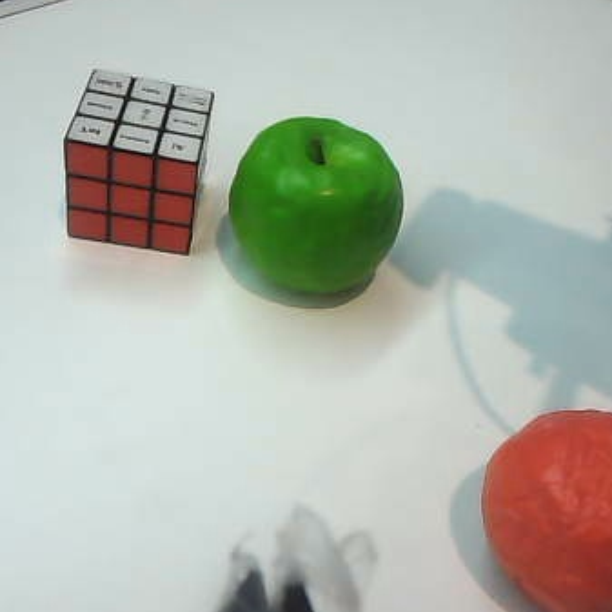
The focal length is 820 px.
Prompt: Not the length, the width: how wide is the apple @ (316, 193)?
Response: 7.6 cm

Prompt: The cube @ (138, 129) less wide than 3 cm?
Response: No

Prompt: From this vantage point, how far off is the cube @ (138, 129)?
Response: 36.3 cm

